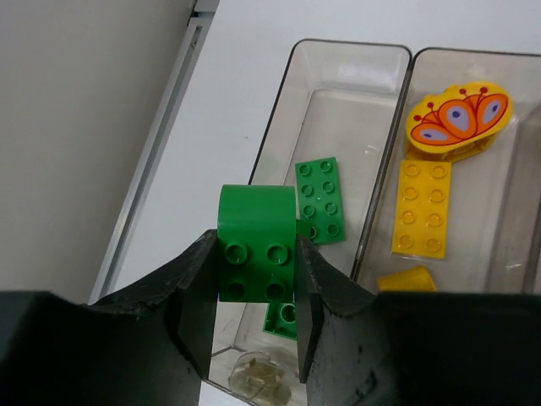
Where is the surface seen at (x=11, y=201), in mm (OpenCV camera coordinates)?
(-200, -3, 253)

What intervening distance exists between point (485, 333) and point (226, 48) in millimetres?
337

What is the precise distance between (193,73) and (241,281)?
25.9cm

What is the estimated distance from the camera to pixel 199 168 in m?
0.297

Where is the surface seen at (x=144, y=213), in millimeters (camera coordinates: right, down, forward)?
(-116, 7, 305)

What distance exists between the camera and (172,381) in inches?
3.02

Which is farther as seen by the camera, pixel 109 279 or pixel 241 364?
pixel 109 279

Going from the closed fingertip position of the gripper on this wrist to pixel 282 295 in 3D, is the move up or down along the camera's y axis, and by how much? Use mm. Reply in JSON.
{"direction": "down", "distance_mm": 19}

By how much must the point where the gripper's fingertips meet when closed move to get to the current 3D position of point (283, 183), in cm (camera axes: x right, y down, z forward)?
(1.7, -3.5, 12.1)

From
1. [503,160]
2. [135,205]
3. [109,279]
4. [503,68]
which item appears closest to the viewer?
[503,68]

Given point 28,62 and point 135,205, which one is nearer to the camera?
point 28,62

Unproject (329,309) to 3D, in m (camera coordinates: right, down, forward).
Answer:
(0.012, 0.021, 0.067)

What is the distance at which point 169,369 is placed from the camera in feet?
0.242

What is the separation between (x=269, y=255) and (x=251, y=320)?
13.7 centimetres

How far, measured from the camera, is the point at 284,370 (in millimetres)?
212

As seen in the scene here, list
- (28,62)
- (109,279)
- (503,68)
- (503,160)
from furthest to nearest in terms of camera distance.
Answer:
(109,279) → (28,62) → (503,160) → (503,68)

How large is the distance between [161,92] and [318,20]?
0.601ft

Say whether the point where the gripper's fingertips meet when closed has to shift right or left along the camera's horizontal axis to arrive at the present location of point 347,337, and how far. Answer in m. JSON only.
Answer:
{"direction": "right", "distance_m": 0.017}

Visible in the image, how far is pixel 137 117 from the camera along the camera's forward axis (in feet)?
1.131

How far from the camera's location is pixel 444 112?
0.208m

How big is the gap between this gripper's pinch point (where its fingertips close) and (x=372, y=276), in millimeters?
117

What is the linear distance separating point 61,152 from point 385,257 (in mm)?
276

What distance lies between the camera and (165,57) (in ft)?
1.187

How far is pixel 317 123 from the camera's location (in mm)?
272

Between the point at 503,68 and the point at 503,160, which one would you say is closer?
the point at 503,68

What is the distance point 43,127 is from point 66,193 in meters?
0.059

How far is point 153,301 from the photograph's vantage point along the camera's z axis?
0.073 m
